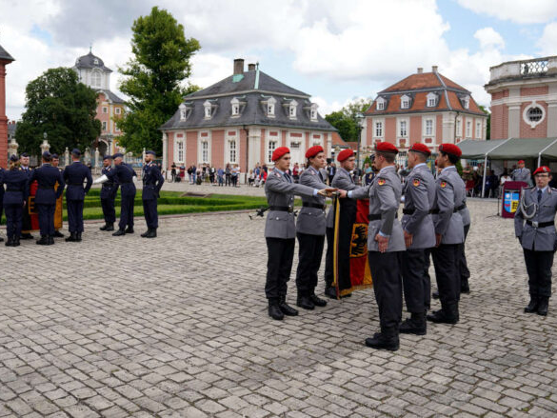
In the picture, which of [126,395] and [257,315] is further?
[257,315]

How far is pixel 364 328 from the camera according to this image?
607 centimetres

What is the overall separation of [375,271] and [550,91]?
29.2m

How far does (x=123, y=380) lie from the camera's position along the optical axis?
176 inches

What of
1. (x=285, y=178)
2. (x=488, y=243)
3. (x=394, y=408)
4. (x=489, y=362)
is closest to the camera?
(x=394, y=408)

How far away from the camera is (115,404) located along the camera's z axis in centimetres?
404

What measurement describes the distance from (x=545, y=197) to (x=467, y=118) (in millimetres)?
55860

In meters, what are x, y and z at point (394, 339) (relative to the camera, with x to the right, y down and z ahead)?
(1.11, 1.24, 5.37)

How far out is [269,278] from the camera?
6367 millimetres

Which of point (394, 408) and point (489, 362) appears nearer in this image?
point (394, 408)

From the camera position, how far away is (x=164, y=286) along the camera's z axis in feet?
25.8

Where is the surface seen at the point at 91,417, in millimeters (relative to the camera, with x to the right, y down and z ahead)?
(-1276, 1425, 3832)

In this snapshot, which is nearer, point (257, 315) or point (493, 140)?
point (257, 315)

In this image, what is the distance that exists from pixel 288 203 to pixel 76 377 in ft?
9.87

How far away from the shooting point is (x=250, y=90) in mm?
45668

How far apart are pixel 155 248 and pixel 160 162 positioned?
45658 mm

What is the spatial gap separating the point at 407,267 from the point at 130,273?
4549mm

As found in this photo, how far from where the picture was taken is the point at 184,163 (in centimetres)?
4995

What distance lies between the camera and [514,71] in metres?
31.6

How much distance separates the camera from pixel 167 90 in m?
49.9

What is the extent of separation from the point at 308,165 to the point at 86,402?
4081mm

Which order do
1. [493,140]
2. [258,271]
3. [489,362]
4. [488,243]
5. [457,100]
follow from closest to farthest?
[489,362] → [258,271] → [488,243] → [493,140] → [457,100]

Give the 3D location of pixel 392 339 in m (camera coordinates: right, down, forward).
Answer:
(1.09, 1.24, 5.37)
